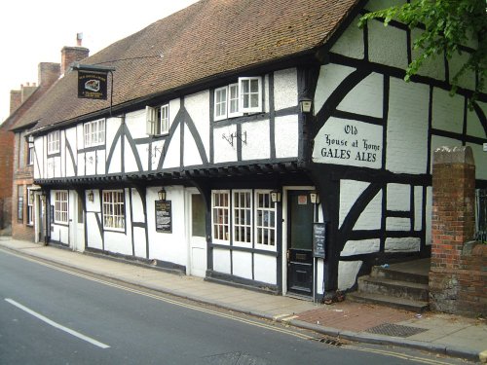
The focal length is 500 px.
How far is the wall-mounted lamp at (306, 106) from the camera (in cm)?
989.8
